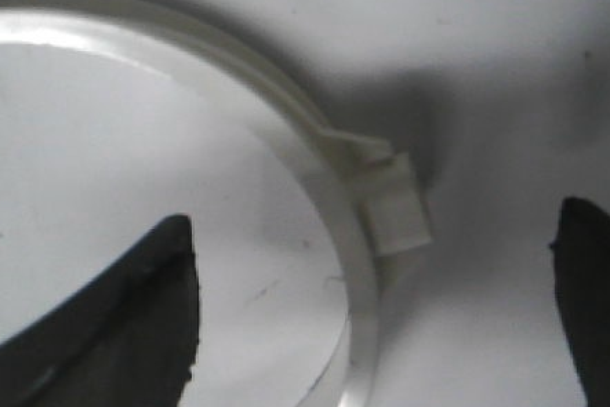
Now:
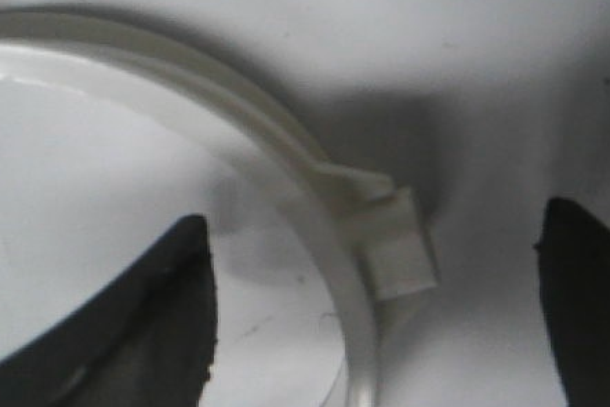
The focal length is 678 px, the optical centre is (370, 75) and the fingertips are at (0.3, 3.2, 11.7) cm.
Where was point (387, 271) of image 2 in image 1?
[386, 227]
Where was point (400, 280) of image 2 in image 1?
[399, 236]
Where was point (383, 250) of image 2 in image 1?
[383, 208]
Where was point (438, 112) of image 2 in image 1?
[437, 88]
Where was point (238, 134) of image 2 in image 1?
[252, 98]
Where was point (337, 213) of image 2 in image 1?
[342, 174]
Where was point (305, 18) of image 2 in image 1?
out of view
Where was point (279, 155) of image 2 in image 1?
[288, 118]
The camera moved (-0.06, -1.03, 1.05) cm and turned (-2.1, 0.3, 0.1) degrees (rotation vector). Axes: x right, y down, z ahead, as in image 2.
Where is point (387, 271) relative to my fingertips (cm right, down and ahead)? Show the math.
In image 1: (386, 227)
Lens distortion: small
With the camera's turn undone = (386, 227) rotated by (2.1, -0.3, -0.1) degrees = (383, 201)
Parallax in y = 201 - 271 = -70 px
Pixels from centre = 201 - 75 = 126 px
Depth = (focal length · move down - pixels from centre · move ahead) / parallax = (678 · (-1.03) - 126 · 1.05) / (-70) = (-698.34 - 132.3) / (-70) = -830.64 / (-70) = 11.9 cm
Right of the camera = (x - centre x) · depth / focal length = (387 - 370) · 11.9 / 678 = 0.3 cm
Down from the camera = (y - centre y) · depth / focal length = (271 - 75) · 11.9 / 678 = 3.4 cm
From the fingertips = (right, down, depth) - fingertips = (0.3, 3.4, 11.9) - (0.3, 3.2, 11.7) = (0.0, 0.2, 0.2) cm
Would closing now pinch that exact spot? yes
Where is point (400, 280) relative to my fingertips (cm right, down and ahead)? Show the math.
In image 1: (399, 236)
Lens distortion: small
With the camera's turn undone = (399, 236) rotated by (2.1, -0.3, -0.1) degrees = (395, 210)
Parallax in y = 210 - 280 = -70 px
Pixels from centre = 210 - 75 = 135 px
Depth = (focal length · move down - pixels from centre · move ahead) / parallax = (678 · (-1.03) - 135 · 1.05) / (-70) = (-698.34 - 141.75) / (-70) = -840.09 / (-70) = 12.0 cm
Right of the camera = (x - centre x) · depth / focal length = (400 - 370) · 12.0 / 678 = 0.5 cm
Down from the camera = (y - centre y) · depth / focal length = (280 - 75) · 12.0 / 678 = 3.6 cm
From the fingertips = (right, down, depth) - fingertips = (0.5, 3.6, 12.0) - (0.3, 3.2, 11.7) = (0.2, 0.4, 0.3) cm
Would closing now pinch that exact spot? yes
